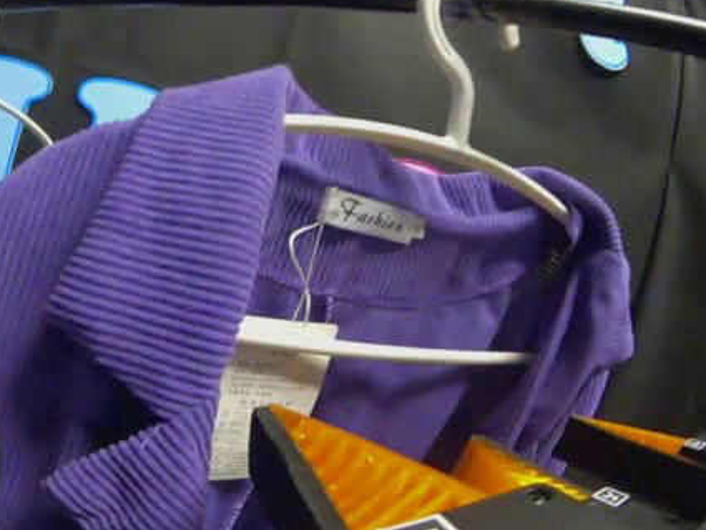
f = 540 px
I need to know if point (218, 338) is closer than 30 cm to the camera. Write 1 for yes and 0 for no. 1
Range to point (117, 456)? 14.2 cm
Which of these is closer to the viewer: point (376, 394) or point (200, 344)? Point (200, 344)
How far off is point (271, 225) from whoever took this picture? 21.0 cm
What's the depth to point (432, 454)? 27.8 cm
